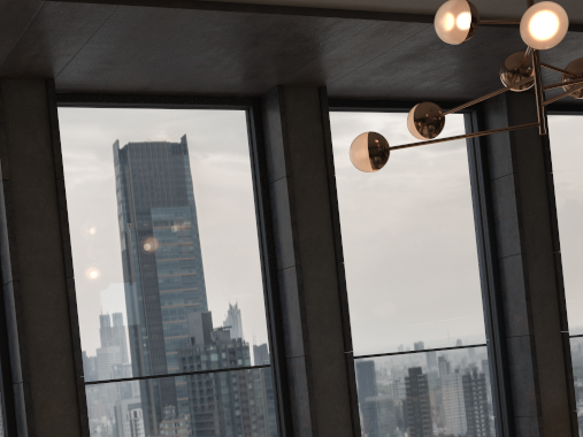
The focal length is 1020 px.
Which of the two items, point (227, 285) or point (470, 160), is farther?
point (470, 160)

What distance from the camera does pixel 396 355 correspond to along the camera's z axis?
24.4 ft

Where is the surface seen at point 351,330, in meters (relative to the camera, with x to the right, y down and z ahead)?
(0.43, 0.80, 7.28)

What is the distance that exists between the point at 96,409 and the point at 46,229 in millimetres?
1180

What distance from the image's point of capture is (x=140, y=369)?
6.44 m

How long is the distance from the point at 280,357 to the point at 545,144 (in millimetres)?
2697

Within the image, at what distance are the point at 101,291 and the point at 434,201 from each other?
2.72 m

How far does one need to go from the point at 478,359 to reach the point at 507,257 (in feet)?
2.60

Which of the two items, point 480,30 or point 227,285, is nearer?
point 480,30

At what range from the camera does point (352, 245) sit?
292 inches

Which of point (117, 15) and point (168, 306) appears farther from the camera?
point (168, 306)

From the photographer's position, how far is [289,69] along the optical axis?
263 inches

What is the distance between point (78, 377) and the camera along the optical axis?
592 cm

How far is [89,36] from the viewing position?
18.3ft

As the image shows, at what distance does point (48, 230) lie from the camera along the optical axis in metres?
6.04

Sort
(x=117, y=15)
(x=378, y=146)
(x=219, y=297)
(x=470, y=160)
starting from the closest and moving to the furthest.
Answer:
1. (x=378, y=146)
2. (x=117, y=15)
3. (x=219, y=297)
4. (x=470, y=160)

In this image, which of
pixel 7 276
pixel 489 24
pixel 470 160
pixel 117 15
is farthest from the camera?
pixel 470 160

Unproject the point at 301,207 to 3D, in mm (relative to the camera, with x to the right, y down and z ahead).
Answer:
(65, -67, 6937)

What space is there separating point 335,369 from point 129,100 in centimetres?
223

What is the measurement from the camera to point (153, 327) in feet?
21.5

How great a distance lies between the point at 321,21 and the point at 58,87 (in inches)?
67.1

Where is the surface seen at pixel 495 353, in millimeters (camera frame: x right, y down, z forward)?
(1541, 1031, 7862)

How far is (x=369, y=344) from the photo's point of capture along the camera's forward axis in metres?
7.33
